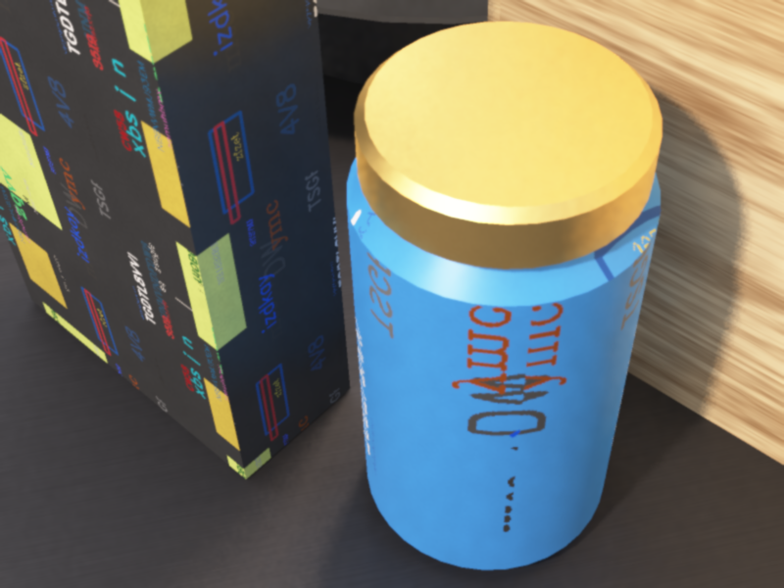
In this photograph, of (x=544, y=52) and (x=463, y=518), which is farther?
(x=463, y=518)

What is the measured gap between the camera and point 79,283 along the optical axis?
301 millimetres

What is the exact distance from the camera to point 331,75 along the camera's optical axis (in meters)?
0.409

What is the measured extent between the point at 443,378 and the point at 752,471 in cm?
11.6

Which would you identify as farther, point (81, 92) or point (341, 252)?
point (341, 252)

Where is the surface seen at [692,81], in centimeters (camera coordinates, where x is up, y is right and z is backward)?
(4.5, 6.3, -24.4)

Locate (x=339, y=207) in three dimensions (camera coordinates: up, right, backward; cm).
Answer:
(2.7, -1.7, -36.6)

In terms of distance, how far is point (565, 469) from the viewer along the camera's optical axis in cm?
25.0

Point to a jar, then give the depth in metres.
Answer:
(498, 282), 0.203 metres

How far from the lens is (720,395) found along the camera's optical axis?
11.80 inches

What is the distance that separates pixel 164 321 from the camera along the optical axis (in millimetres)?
273

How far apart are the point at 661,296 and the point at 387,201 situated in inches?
4.52

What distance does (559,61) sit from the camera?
0.709 ft

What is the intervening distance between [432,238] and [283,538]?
119mm

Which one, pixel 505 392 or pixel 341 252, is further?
pixel 341 252

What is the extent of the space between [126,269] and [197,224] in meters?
0.045

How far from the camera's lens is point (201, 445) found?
308 millimetres

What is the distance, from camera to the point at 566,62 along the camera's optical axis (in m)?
0.216
